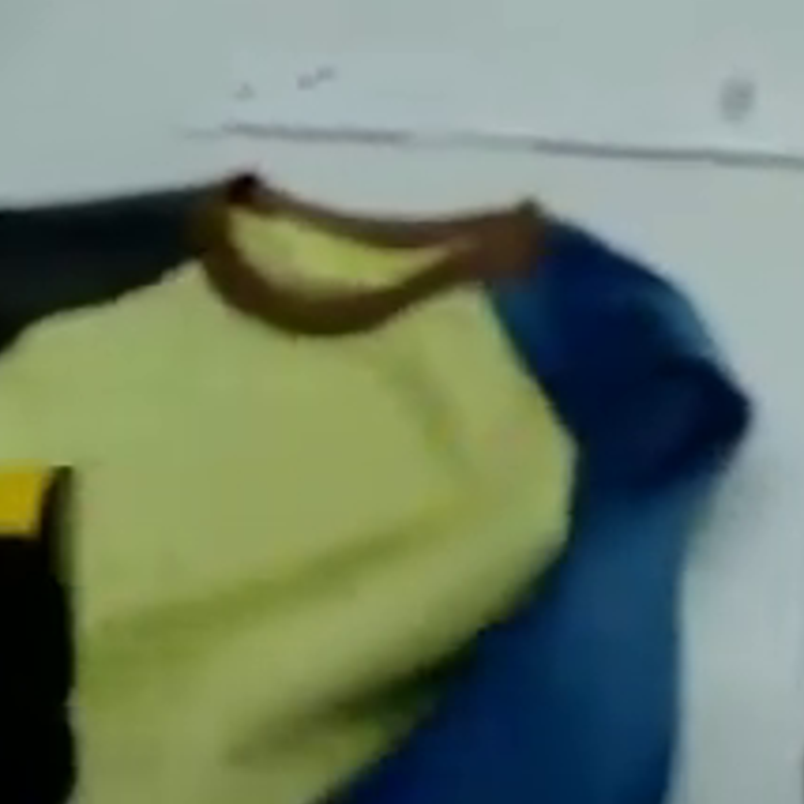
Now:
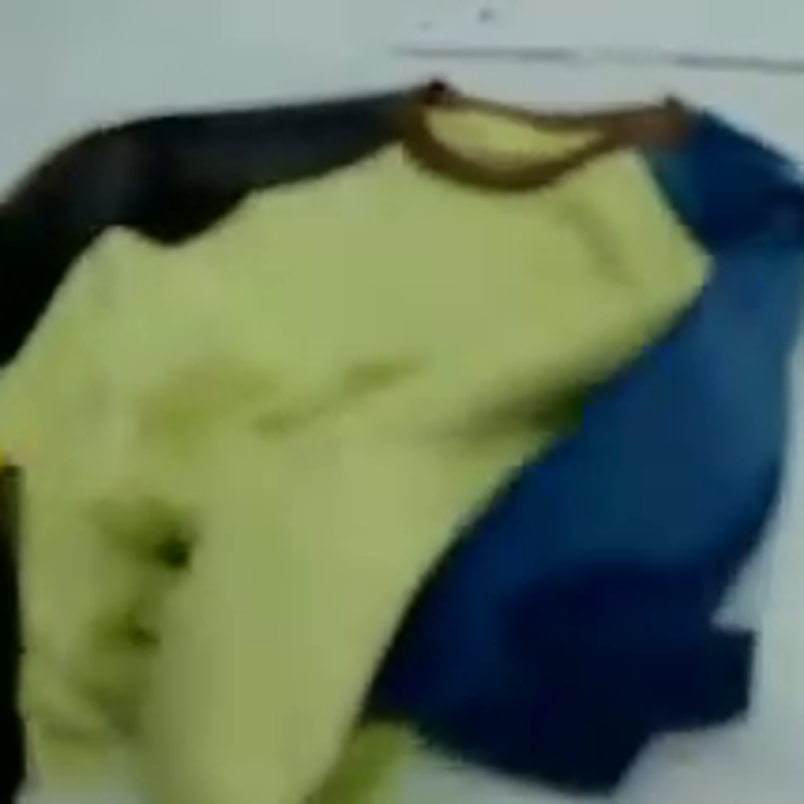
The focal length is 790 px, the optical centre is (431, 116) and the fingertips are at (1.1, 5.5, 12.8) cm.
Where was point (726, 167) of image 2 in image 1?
[597, 310]
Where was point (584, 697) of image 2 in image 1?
out of view
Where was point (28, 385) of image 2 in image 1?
out of view
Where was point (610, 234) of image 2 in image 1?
[449, 406]
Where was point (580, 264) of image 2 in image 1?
[413, 445]
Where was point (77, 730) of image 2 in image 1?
out of view
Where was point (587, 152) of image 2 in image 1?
[422, 281]
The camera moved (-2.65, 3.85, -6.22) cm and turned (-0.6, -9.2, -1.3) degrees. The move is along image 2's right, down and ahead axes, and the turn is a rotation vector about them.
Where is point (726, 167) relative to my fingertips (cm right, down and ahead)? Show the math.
Same point in image 1: (597, 310)
Lens distortion: small
Corrected for the turn = (597, 310) rotated by (0.6, 9.2, 1.3) degrees = (730, 316)
Shift in y = 316 - 167 = 149 px
Pixels from centre = 316 - 116 = 200 px
Depth = (focal length * move down - pixels from centre * move ahead) / shift = (790 * 3.85 - 200 * (-6.22)) / 149 = (3041.5 - (-1244)) / 149 = 4285.5 / 149 = 28.8 cm
Right of the camera ≈ 11.3 cm
Down from the camera ≈ 2.0 cm
Offset = (right, down, depth) - fingertips = (11.3, 2.0, 28.8) - (1.1, 5.5, 12.8) = (10.2, -3.5, 16.0) cm
Is that point where the fingertips would close? no
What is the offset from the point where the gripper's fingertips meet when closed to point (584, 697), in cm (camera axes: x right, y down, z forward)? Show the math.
Same point in image 1: out of view, so can't triangulate
Estimated depth ≈ 14.0 cm
Right of the camera ≈ 3.4 cm
Down from the camera ≈ 13.1 cm
Offset = (right, down, depth) - fingertips = (3.4, 13.1, 14.0) - (1.1, 5.5, 12.8) = (2.3, 7.6, 1.2) cm
Is that point where the fingertips would close? no
